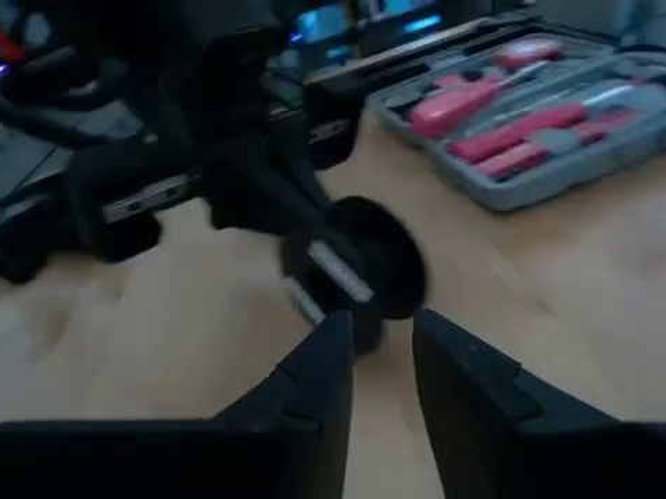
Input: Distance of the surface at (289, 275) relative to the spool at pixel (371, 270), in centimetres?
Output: Best guess: 4.8 centimetres.
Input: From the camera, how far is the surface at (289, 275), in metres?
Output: Its depth is about 0.226 metres.
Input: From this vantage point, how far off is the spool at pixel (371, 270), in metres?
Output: 0.198 metres from the camera.
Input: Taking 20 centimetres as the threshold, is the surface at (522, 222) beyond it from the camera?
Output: yes
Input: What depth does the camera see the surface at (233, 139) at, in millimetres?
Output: That's 238 millimetres.
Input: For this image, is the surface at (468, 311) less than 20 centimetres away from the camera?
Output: no
